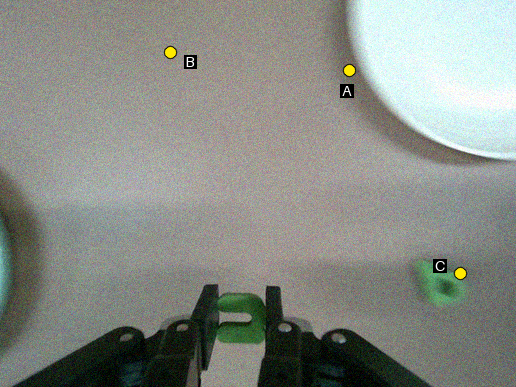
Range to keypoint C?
Roughly 22.6 centimetres from the viewpoint.
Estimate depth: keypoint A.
Around 23.4 centimetres.
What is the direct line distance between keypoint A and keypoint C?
Roughly 17.0 centimetres in a straight line.
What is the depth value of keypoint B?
Approximately 24.8 centimetres.
